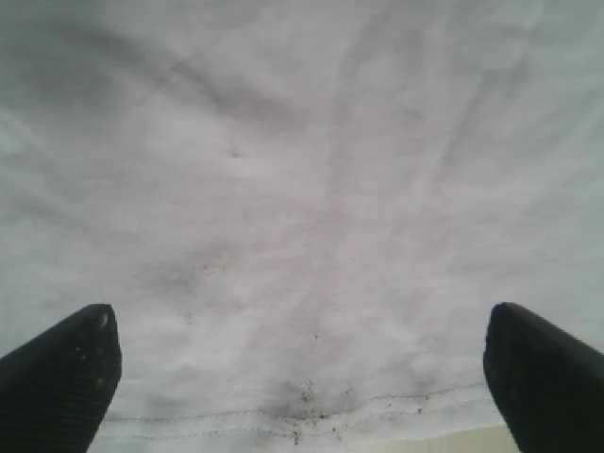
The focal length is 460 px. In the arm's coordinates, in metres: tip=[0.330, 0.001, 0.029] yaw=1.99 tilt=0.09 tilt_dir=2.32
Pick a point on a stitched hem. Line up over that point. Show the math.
Stitched hem: pixel (284, 419)
Where the gripper would land: (293, 266)
Gap right in the picture ≈ -0.002 m
Gap up in the picture ≈ -0.064 m
Picture right, in the arm's axes = (cos(yaw), sin(yaw)) = (cos(1.99), sin(1.99)) = (-0.407, 0.913)
Picture up, in the arm's axes = (-sin(yaw), cos(yaw)) = (-0.913, -0.407)
Move = gap right × picture right + gap up × picture up = -0.002 × (-0.407, 0.913) + (-0.064) × (-0.913, -0.407) = (0.059, 0.024) m
New position = tip + move = (0.330, 0.001) + (0.059, 0.024) = (0.389, 0.025) m
Length of the move = √(0.059² + 0.024²) = 0.064 m
Lined up to begin with (within 0.02 m)? 0.064 ≥ 0.02, so no
